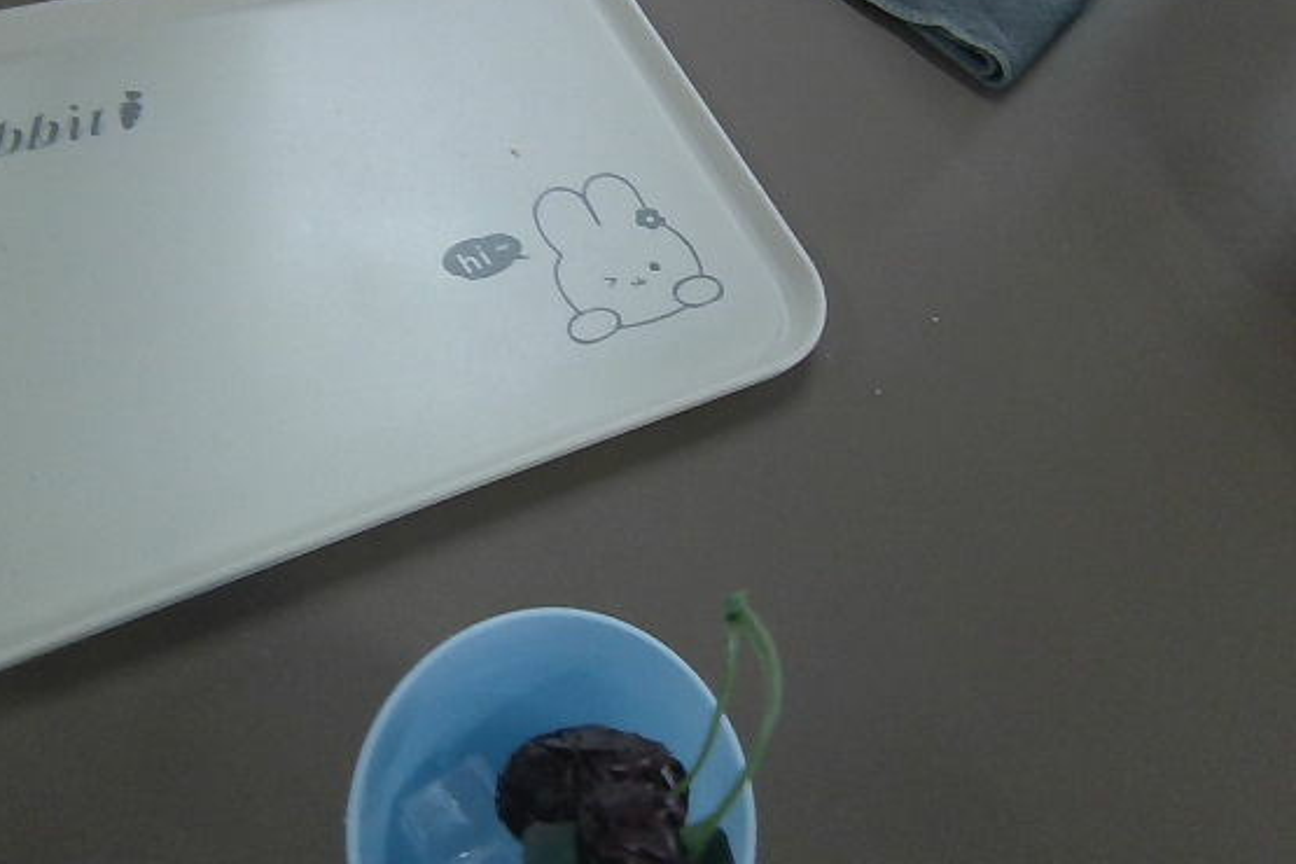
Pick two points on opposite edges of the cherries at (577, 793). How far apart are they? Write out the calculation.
True size ≈ 3.8 cm
Edge pixels: (498, 793), (687, 793)
Size in pixels = 687 − 498 = 189 px
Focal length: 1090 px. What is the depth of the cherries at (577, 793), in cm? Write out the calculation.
Depth = focal length × true size ÷ size in pixels = 1090 × 3.8 ÷ 189 = 21.9 cm
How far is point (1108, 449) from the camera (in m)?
0.373
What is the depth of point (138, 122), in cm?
37.2
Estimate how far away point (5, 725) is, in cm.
26.8
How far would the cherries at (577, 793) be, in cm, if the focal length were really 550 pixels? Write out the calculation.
Depth = focal length × true size ÷ size in pixels = 550 × 3.8 ÷ 189 = 11.1 cm
